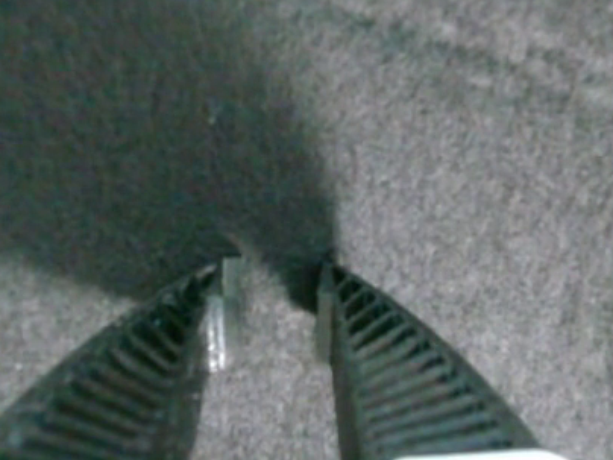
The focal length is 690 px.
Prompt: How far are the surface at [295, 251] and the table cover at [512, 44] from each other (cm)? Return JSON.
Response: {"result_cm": 6.1}

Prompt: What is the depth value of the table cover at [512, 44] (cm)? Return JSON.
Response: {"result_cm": 13.7}

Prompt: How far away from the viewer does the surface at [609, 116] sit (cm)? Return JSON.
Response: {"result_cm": 14.2}

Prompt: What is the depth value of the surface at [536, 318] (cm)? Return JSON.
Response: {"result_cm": 15.5}

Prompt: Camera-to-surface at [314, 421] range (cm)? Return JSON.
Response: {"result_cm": 16.0}

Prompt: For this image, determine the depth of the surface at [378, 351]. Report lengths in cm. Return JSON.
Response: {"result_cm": 10.4}

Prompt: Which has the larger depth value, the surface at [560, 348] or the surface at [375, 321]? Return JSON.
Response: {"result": "surface at [560, 348]"}

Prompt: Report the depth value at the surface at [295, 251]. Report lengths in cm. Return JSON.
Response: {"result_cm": 14.7}

